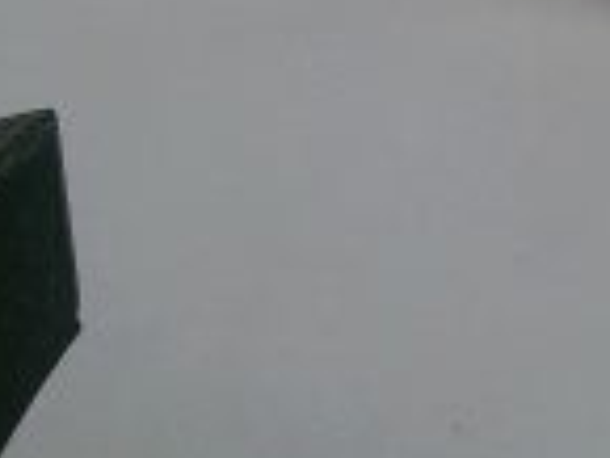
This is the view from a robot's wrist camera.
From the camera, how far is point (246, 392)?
about 0.183 m

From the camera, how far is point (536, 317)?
about 0.201 m

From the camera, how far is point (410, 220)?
about 0.225 m

